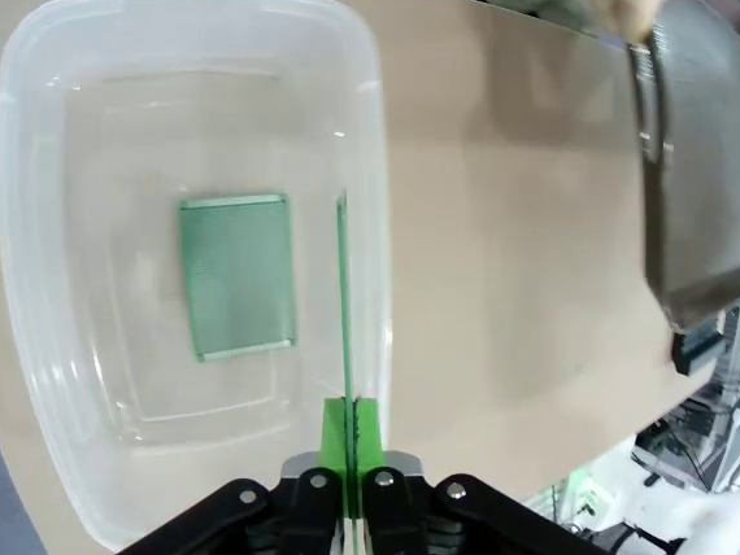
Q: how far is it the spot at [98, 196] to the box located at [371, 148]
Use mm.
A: Around 188 mm.
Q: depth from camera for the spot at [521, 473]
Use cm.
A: Around 55.1 cm.
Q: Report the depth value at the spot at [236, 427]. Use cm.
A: Around 35.8 cm.
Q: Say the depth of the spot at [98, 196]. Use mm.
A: Around 279 mm.
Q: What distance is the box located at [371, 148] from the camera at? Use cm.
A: Around 26.1 cm.
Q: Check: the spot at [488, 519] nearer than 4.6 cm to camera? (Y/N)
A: N.
